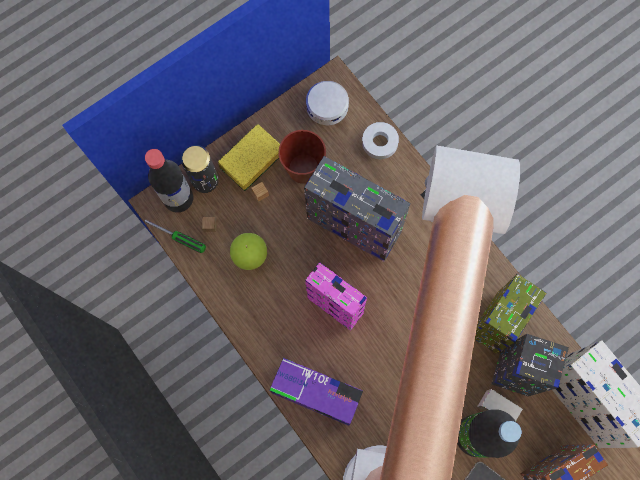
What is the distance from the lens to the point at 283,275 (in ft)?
5.174

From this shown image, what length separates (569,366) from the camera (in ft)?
4.401

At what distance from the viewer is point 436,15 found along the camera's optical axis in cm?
257.0

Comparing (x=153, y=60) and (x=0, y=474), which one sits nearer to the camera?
(x=0, y=474)

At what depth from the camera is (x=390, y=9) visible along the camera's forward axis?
2.578m

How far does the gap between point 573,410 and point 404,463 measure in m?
0.682

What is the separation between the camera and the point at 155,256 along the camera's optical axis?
238.7 cm

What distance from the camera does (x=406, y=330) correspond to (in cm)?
154.7

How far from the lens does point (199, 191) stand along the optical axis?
5.288 feet

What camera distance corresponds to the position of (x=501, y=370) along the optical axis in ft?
4.780

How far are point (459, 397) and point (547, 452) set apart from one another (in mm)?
627

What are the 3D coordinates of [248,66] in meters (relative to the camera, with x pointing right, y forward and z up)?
(-0.137, 1.573, 0.333)

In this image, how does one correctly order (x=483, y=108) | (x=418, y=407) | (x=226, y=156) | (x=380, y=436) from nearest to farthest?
(x=418, y=407)
(x=380, y=436)
(x=226, y=156)
(x=483, y=108)

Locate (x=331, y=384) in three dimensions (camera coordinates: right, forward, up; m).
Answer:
(0.020, 1.436, -0.253)

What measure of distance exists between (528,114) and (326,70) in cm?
101.0

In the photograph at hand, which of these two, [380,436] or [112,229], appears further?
[112,229]

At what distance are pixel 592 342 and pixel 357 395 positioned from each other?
1.122 m
